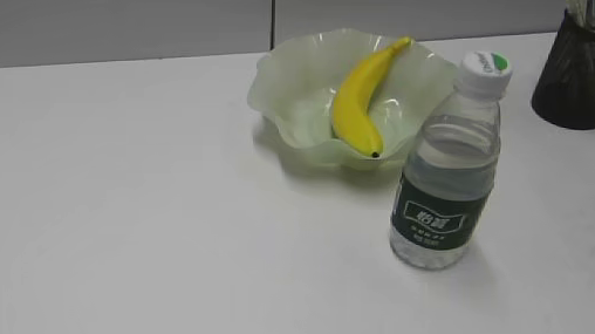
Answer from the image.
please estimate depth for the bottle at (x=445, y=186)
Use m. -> 0.402 meters
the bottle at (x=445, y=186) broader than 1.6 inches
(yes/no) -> Yes
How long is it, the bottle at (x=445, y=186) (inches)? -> 6.7 inches
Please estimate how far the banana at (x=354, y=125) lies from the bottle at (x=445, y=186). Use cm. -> 14.5 centimeters
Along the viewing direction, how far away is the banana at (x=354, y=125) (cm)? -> 52.2 centimeters
